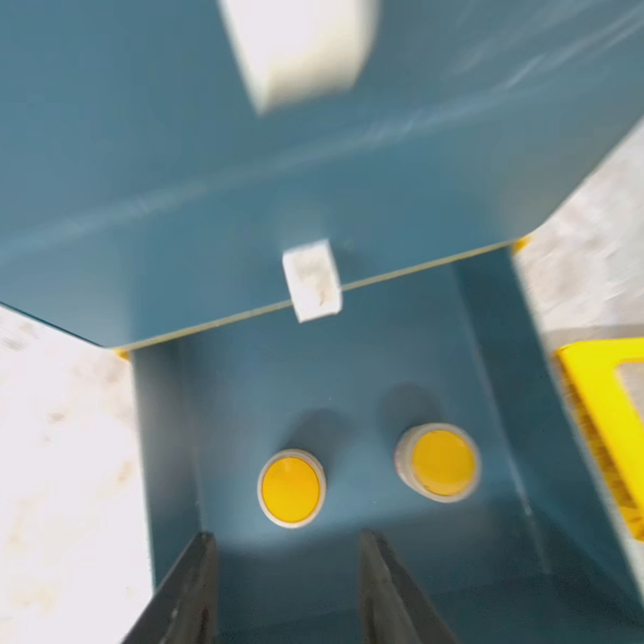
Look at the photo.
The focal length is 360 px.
Q: What advance is still needed to bring the fingertips level with the open bottom drawer at pixel [496, 358]?
A: 10.8 centimetres
Q: Looking at the gripper, is the open bottom drawer at pixel [496, 358] off to its left or its right?
A: Right
